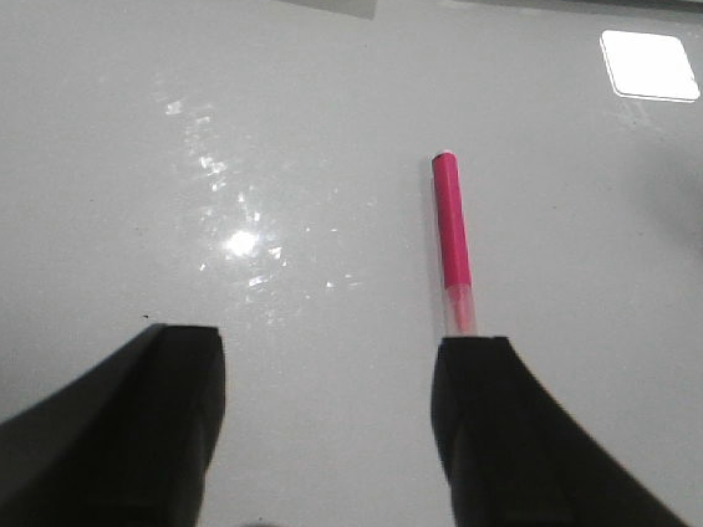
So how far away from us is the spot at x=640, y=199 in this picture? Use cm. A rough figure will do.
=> 40 centimeters
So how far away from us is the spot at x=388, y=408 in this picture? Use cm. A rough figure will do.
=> 32 centimeters
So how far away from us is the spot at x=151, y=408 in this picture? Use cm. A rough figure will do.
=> 9 centimeters
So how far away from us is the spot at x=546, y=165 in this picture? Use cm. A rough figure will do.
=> 41 centimeters
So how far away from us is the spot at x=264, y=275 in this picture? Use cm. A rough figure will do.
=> 34 centimeters
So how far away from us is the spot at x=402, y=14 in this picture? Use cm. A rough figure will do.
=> 46 centimeters
